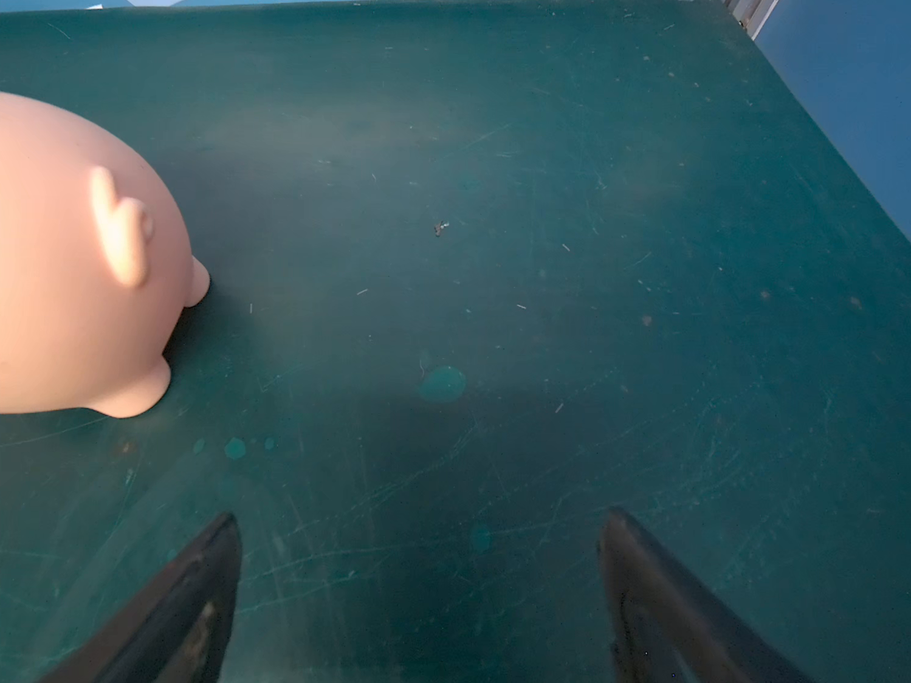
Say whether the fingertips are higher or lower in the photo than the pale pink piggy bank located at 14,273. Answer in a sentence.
The fingertips are lower in the photo.

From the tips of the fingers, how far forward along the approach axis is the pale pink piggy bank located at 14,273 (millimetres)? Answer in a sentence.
Along where the gripper points, the separation between its tips and the pale pink piggy bank located at 14,273 is 43 millimetres.

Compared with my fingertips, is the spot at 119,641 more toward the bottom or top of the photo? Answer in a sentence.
The spot at 119,641 is nearer the bottom of the photo than the fingertips.

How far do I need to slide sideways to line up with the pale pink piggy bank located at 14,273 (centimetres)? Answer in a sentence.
The horizontal offset in the image from the tool tip to the pale pink piggy bank located at 14,273 is 11.0 centimetres to the left.

